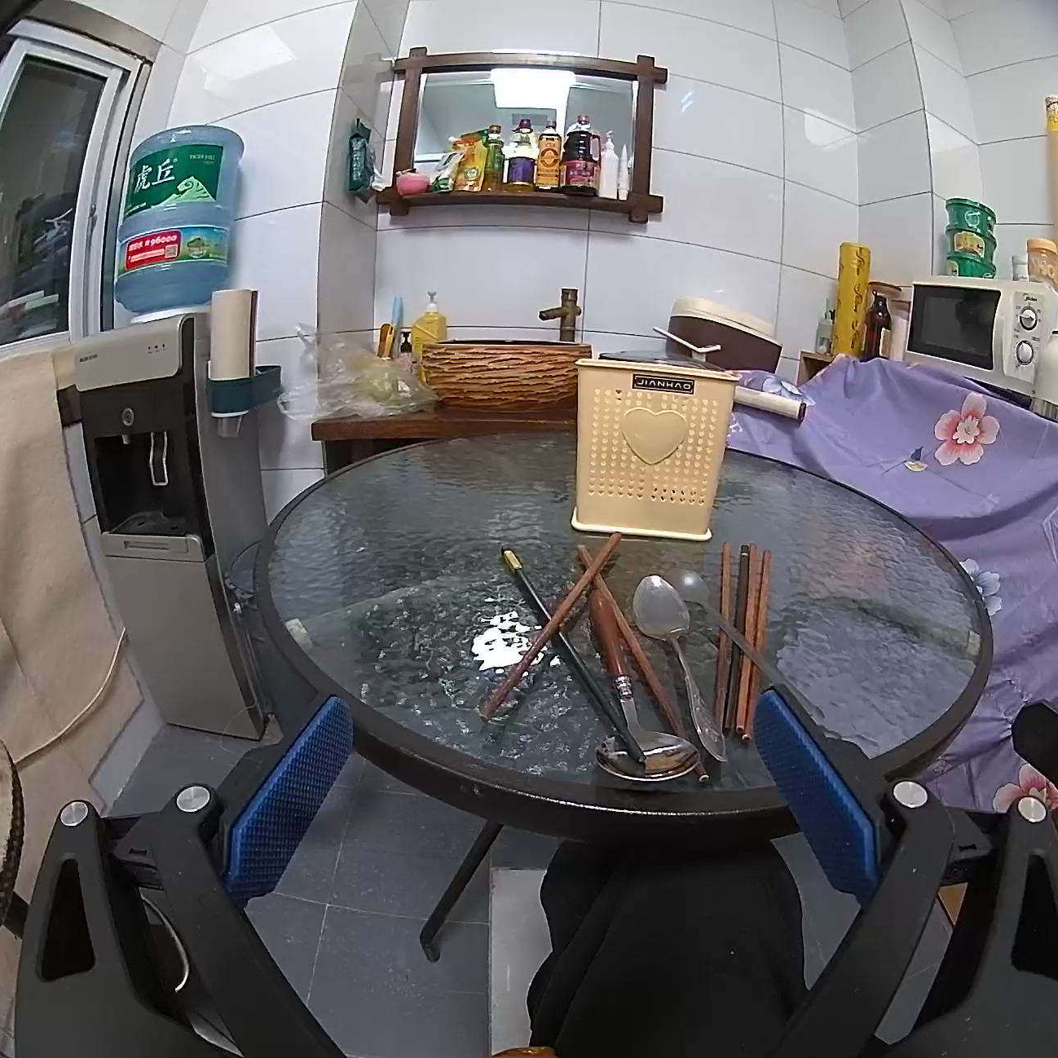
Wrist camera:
**Would lifting the purple flowered cloth at [965, 447] straight up in the picture leave it on the left side of the image?**
no

**If I poke the purple flowered cloth at [965, 447] on its left side, will it slide toward the centre of the photo?**
no

